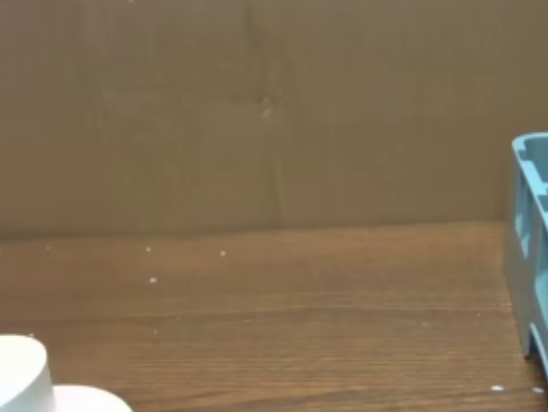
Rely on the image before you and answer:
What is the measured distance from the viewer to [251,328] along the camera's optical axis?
49.8 cm

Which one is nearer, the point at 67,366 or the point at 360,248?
the point at 67,366

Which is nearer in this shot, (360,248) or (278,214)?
(360,248)

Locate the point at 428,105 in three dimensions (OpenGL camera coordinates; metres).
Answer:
(0.143, 0.092, -0.591)

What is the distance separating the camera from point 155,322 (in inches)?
20.87

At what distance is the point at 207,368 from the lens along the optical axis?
0.458 meters

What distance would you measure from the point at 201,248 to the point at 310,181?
0.404ft

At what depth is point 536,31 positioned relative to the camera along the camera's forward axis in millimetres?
548

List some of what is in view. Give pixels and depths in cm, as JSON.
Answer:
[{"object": "flat brown wall", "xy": [243, 53], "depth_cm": 60.8}]

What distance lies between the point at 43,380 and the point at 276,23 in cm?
38.4

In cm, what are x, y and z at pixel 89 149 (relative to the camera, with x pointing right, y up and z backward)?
(-17.5, 5.3, -67.4)

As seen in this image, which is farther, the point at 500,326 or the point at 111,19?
the point at 111,19

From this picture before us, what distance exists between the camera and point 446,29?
0.563 m

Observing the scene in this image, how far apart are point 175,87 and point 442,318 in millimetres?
330

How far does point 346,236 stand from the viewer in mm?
636

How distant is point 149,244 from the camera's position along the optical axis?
67.8cm

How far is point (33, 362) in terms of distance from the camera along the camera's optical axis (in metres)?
0.319

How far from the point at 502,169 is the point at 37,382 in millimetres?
450
